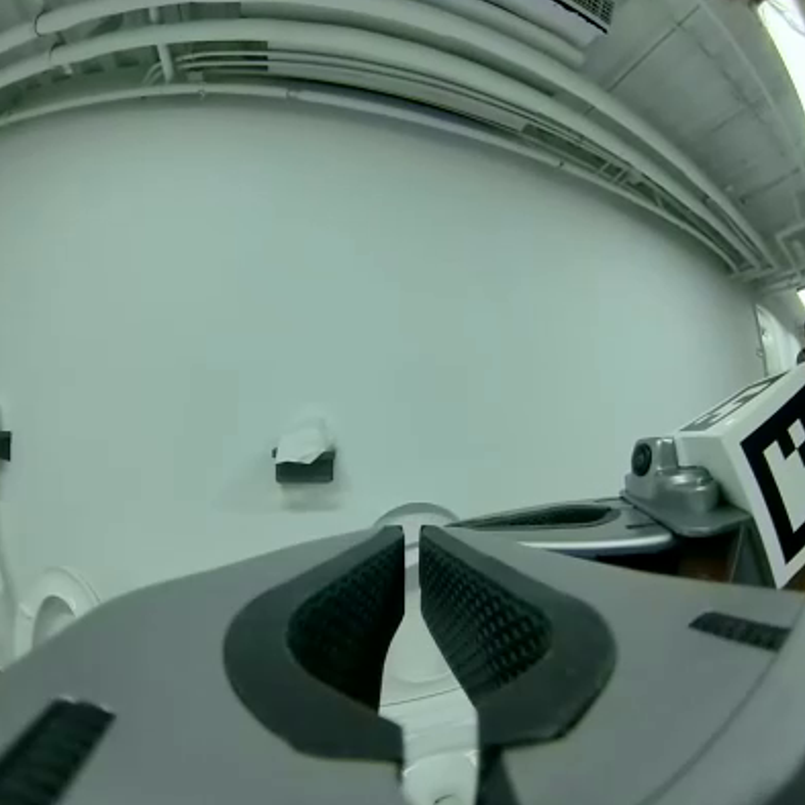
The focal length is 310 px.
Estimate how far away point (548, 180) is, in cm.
147.1
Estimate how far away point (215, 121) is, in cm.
95.5
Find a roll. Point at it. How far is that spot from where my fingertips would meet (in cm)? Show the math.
Where the fingertips would meet: pixel (427, 513), depth: about 11.0 cm
Roll: pixel (305, 454), depth: about 78.8 cm
Forward = object depth - fingertip depth = 78.8 - 11.0 = 67.8 cm
Right of the fingertips: about -27.6 cm
Down from the fingertips: about 17.0 cm
Distance = sqrt(forward^2 + right^2 + down^2) = sqrt(67.8^2 + (-27.6)^2 + 17.0^2) = 75.2 cm
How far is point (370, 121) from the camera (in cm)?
117.9
